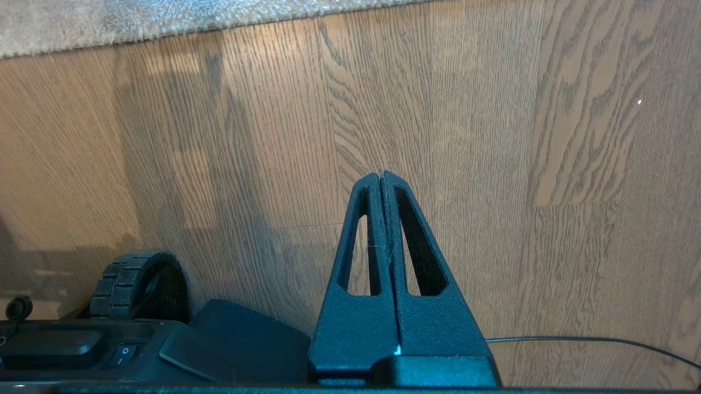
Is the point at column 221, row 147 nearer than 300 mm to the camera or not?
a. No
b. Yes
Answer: a
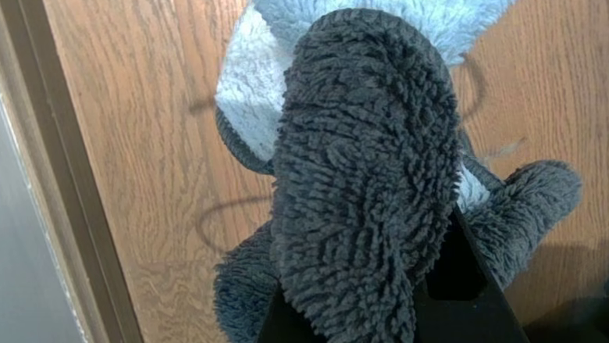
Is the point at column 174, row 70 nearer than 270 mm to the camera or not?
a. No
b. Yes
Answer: a
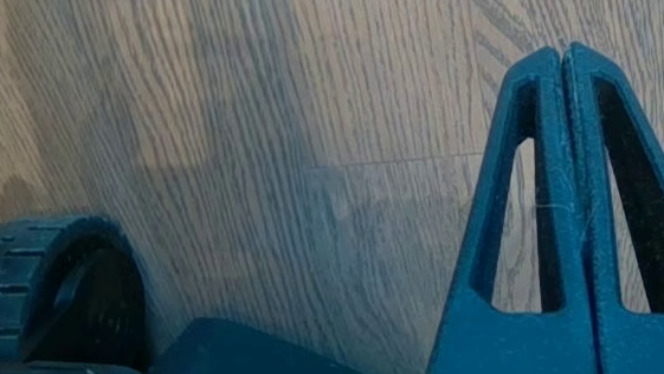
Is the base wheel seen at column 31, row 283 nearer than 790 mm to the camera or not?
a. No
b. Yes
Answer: b
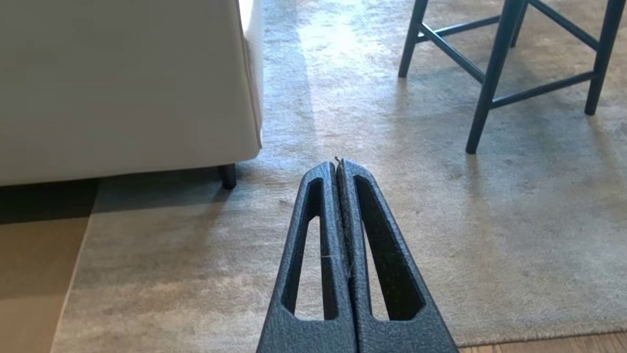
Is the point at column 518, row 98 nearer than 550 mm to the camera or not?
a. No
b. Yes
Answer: a
